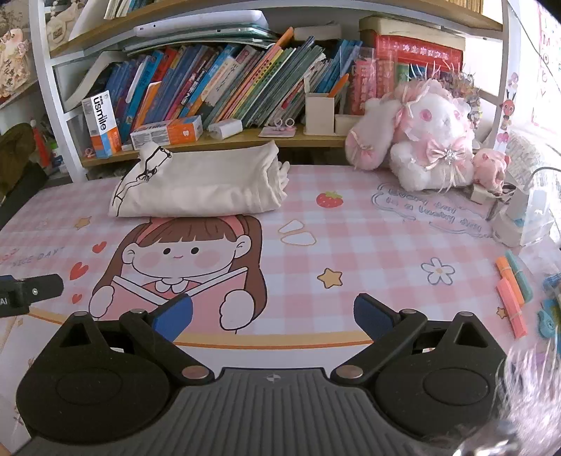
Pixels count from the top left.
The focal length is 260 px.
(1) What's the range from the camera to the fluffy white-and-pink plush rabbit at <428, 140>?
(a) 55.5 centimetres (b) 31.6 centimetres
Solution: b
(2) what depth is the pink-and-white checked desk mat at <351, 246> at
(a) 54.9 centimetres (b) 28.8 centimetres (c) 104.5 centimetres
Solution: b
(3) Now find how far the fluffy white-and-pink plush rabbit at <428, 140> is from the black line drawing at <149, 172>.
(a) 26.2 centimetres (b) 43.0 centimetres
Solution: b
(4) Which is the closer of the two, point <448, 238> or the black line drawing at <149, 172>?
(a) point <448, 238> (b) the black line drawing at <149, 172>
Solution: a
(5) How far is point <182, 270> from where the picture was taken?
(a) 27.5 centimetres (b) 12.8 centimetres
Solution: a
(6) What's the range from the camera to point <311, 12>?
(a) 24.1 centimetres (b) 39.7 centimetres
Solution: b
